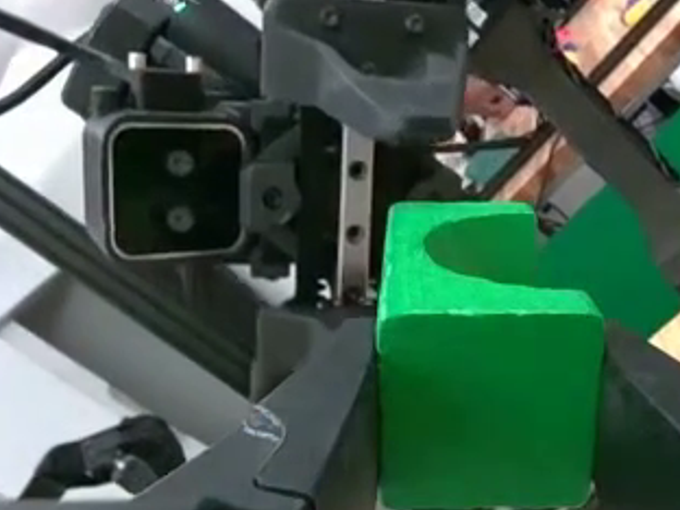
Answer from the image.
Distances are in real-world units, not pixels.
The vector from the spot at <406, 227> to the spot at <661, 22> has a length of 148.9 centimetres.
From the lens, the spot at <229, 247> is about 23.7 centimetres away.
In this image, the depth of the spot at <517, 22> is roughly 52.7 centimetres.
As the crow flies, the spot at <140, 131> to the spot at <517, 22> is 38.9 centimetres.
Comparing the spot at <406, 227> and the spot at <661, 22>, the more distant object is the spot at <661, 22>.
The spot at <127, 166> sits 22.2 centimetres from the camera.
